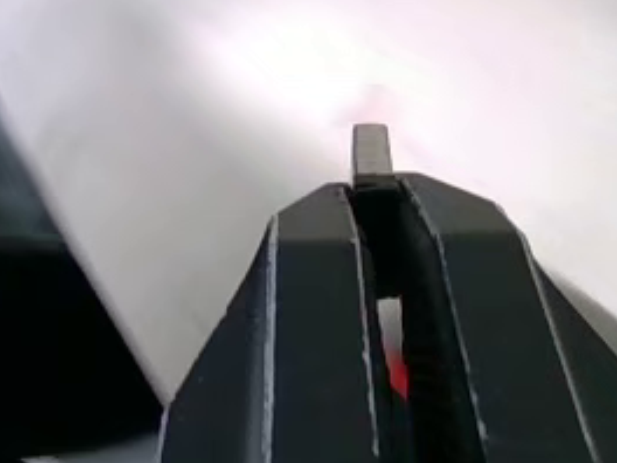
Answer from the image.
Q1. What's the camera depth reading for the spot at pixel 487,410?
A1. approximately 6.4 cm

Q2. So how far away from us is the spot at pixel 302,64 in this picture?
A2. approximately 31.2 cm

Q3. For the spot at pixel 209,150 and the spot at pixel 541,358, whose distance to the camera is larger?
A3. the spot at pixel 209,150

